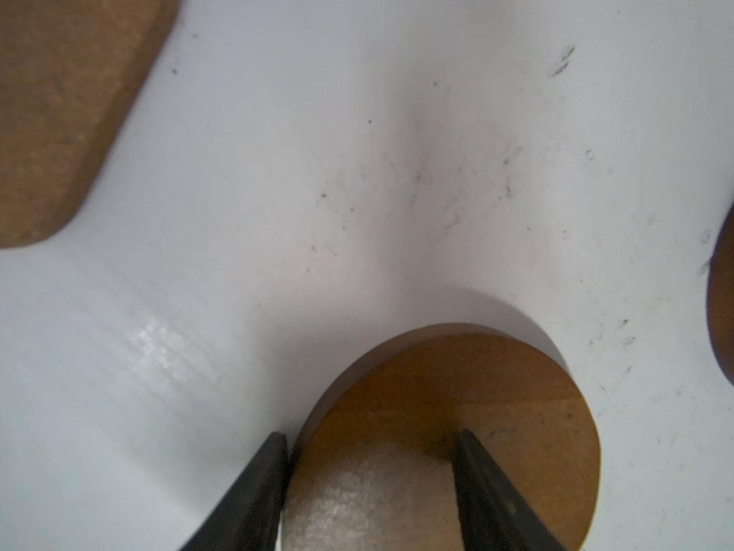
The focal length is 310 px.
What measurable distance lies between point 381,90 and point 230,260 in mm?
61

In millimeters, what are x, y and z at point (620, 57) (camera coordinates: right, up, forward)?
(85, 68, 101)

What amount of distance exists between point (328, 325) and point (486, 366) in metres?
0.050

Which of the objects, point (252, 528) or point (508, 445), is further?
point (508, 445)

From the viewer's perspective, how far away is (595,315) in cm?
11.2

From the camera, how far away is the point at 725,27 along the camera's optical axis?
0.108 m

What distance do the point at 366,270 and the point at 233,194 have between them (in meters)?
0.042

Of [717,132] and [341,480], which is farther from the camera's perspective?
[717,132]

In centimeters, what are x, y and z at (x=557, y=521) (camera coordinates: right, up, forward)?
(6.5, -7.9, 10.8)

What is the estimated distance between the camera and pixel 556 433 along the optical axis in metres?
0.103

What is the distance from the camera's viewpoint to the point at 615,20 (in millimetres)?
99

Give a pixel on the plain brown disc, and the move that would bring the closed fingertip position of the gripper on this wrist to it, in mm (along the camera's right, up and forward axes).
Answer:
(525,405), offset (51, 10, 4)

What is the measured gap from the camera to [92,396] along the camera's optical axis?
82 millimetres

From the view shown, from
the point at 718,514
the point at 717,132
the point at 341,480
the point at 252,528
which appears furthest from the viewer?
the point at 718,514

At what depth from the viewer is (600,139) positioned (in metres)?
0.103

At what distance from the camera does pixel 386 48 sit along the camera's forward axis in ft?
0.280

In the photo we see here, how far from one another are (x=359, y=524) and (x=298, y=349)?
0.168ft

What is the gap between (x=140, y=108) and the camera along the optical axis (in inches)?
2.98
